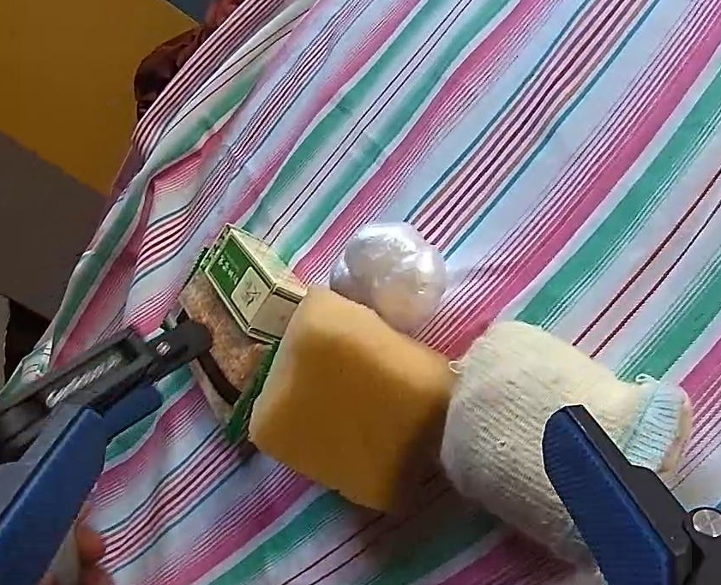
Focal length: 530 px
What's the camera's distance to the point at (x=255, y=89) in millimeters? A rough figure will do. The point at (x=255, y=89) lies at roughly 373mm from the camera.
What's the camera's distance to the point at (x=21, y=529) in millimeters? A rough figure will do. The point at (x=21, y=529) lies at roughly 68mm from the camera.
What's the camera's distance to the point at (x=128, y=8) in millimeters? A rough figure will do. The point at (x=128, y=8) lies at roughly 700mm from the camera.
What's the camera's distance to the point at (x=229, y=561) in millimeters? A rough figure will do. The point at (x=229, y=561) lies at roughly 241mm from the camera.
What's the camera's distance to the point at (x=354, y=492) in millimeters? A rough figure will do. The point at (x=354, y=492) lies at roughly 174mm from the camera.
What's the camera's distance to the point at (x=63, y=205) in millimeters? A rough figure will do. The point at (x=63, y=205) lies at roughly 889mm from the camera.
